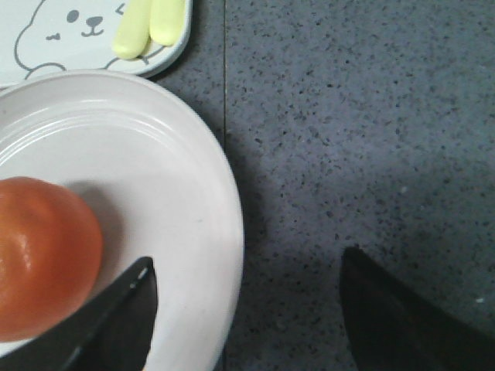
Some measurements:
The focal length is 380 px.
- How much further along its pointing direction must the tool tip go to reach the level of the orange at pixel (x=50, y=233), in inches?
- 1.6 in
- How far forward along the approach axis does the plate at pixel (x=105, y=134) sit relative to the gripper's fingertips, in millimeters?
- 115 mm
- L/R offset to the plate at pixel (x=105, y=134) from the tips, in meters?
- 0.084 m left
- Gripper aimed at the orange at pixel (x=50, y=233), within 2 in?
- Nope
